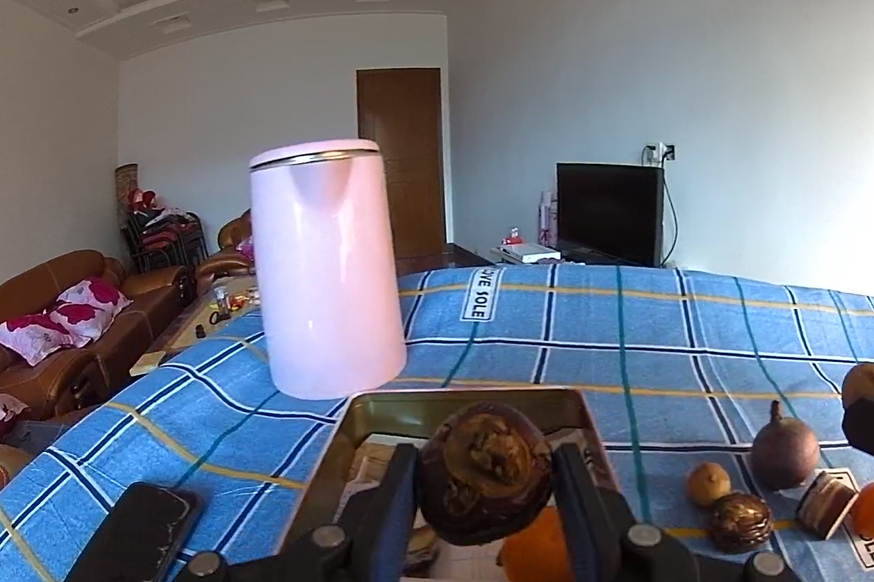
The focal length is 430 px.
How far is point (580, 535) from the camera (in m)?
0.086
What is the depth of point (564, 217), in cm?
218.3
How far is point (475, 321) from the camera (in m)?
0.466
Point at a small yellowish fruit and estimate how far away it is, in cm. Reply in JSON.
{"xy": [708, 485], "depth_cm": 21.4}
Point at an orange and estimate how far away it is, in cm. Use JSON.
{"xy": [542, 561], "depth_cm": 16.4}
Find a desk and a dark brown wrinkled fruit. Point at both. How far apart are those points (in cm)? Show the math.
Desk: pixel (707, 346), depth ≈ 41.0 cm
Dark brown wrinkled fruit: pixel (488, 481), depth ≈ 10.2 cm
Offset across the image ≈ 23.8 cm
Depth offset = 41.0 - 10.2 = 30.8 cm
Total distance = √(offset across the image² + depth offset²) = √(23.8² + 30.8²) = 38.9 cm
